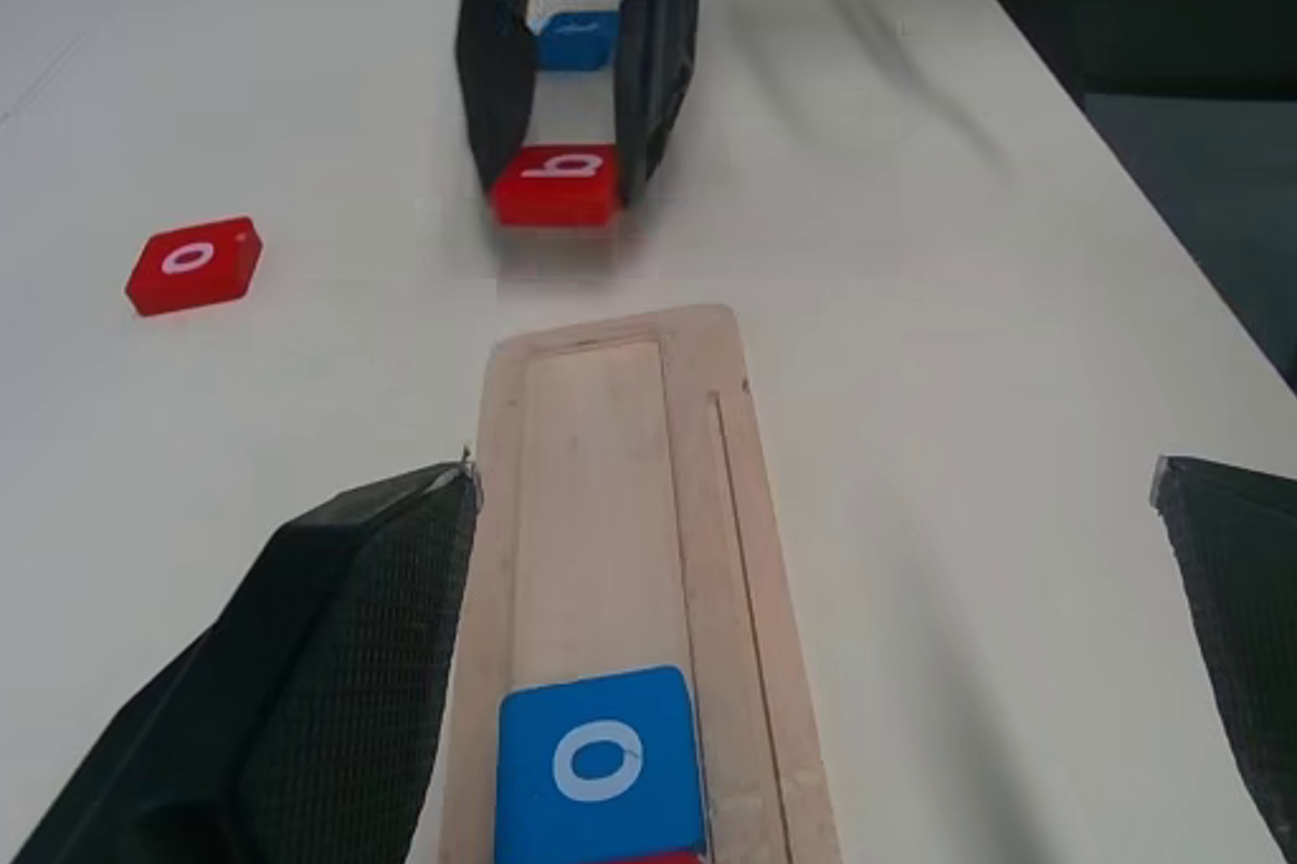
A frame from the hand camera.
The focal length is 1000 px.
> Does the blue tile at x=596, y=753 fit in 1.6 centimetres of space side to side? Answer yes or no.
No
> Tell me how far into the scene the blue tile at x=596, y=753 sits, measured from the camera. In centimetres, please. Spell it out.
Fifteen centimetres
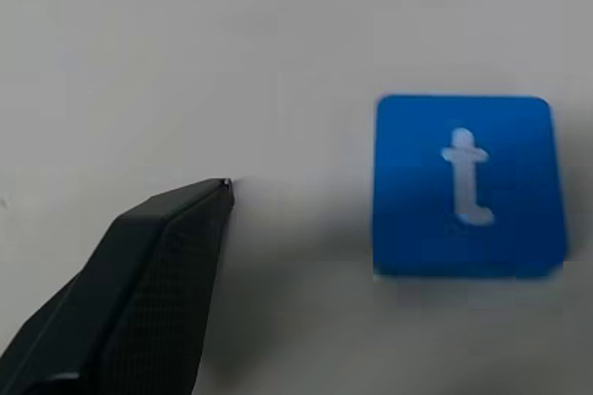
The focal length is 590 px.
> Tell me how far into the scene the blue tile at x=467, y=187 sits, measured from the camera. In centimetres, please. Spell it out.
Ten centimetres
